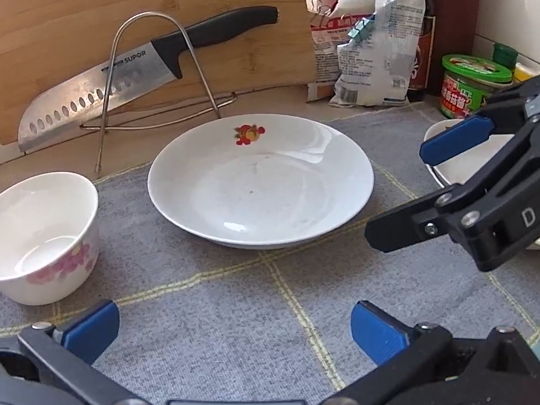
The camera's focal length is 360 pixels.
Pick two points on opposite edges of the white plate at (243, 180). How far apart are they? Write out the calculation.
True span ~ 17.5 cm
Edges: (148, 181), (373, 181)
Apparent span = 373 - 148 = 225 px
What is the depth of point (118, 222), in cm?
28.6
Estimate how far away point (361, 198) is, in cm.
24.7
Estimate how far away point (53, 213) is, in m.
0.257
